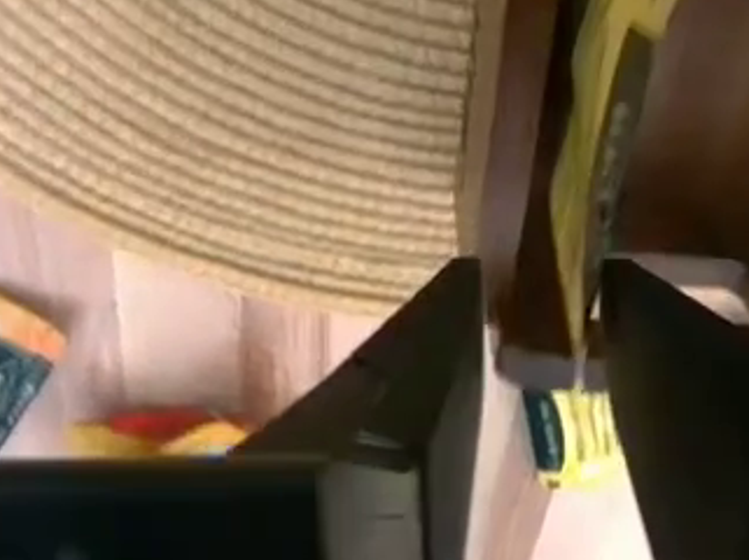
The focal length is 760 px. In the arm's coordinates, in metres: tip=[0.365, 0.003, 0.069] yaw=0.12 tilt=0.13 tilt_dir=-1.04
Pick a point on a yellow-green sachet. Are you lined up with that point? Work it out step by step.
Yellow-green sachet: pixel (598, 129)
Spot straight below the gripper: (543, 234)
Error right in the picture ≈ 0.007 m
Error up in the picture ≈ 0.022 m
Picture right, in the arm's axes = (cos(yaw), sin(yaw)) = (cos(0.12), sin(0.12)) = (0.993, 0.120)
Picture up, in the arm's axes = (-sin(yaw), cos(yaw)) = (-0.120, 0.993)
Move = error right × picture right + error up × picture up = 0.007 × (0.993, 0.120) + 0.022 × (-0.120, 0.993) = (0.004, 0.023) m
Target = tip + move = (0.365, 0.003) + (0.004, 0.023) = (0.369, 0.026) m
Distance to move = √(0.004² + 0.023²) = 0.023 m
Lined up (within 0.02 m)? 0.023 ≥ 0.02, so no
